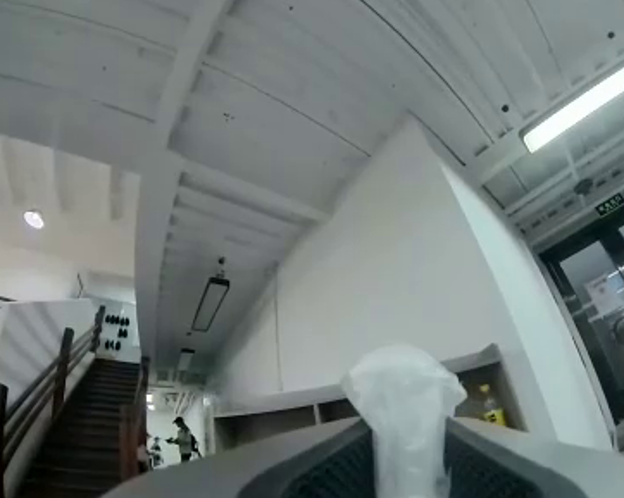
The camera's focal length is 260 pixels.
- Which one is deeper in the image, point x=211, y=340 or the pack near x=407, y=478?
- Point x=211, y=340
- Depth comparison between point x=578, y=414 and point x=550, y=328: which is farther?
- Point x=550, y=328
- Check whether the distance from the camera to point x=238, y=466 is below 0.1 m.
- Yes
